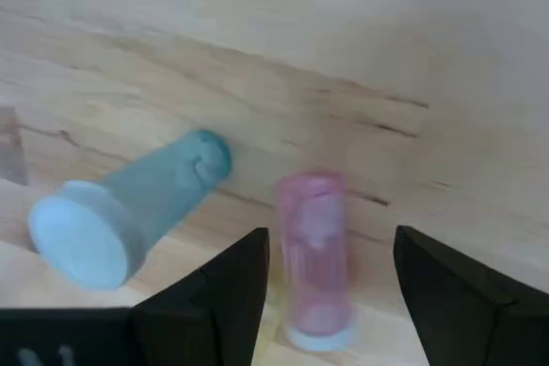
Operator: Estimate the straight-line distance from the gripper tips to the white cap located at 86,234. I need it in metres. Answer in JSON.
Robot: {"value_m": 0.070}
Operator: What's the distance between the gripper's fingertips and the pink bottle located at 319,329 (metres)? Answer in JSON.
Robot: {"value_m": 0.044}
